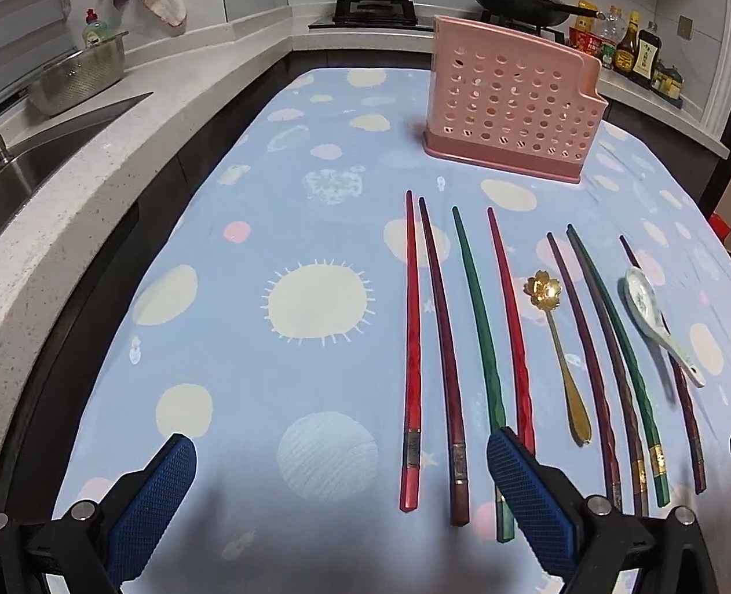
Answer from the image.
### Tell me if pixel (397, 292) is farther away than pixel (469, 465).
yes

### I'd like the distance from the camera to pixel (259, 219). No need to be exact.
26 cm

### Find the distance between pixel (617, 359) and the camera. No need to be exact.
19 cm

